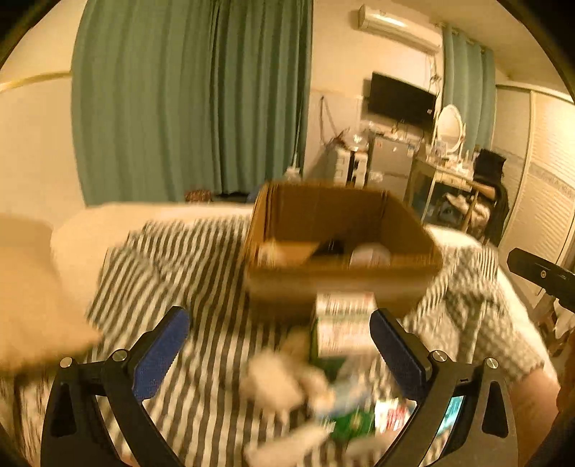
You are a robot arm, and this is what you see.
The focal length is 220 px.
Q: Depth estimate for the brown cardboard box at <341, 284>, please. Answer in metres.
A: 0.254 metres
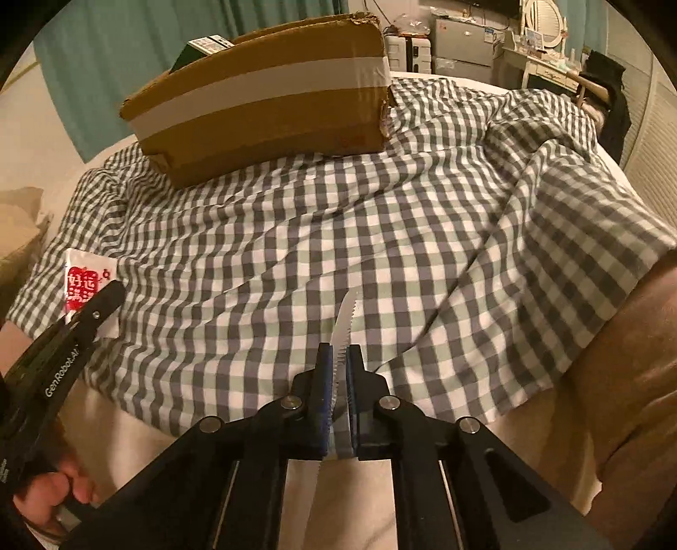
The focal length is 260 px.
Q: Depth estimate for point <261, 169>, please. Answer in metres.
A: 0.252 metres
